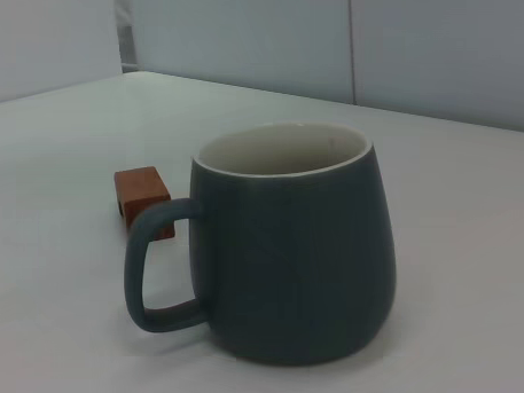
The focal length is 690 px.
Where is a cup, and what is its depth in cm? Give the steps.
Pixel: (286, 206)
Opposite edges: (127, 244), (392, 244)
Apparent size = 392 − 127 = 265 px
Real size ≈ 11.3 cm
Distance from the camera = focal length × real size / apparent size = 690 × 11.3 / 265 = 29.4 cm
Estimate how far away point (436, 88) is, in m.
0.62
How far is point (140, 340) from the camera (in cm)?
33.0
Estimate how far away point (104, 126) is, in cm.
73.1
